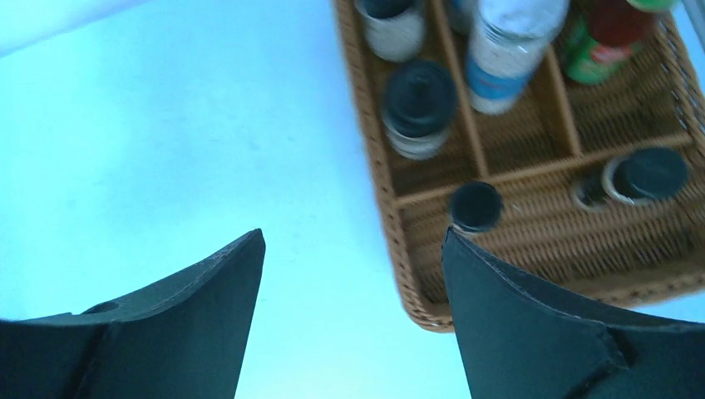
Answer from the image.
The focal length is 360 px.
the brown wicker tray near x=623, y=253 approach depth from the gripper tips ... 0.095 m.
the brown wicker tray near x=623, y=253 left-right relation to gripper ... Right.
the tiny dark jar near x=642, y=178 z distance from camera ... 0.260 m.
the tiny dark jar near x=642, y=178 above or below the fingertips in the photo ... Above.
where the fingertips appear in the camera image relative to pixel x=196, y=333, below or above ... Above.
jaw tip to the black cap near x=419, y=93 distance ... 0.177 m.
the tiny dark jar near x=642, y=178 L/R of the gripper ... Right.
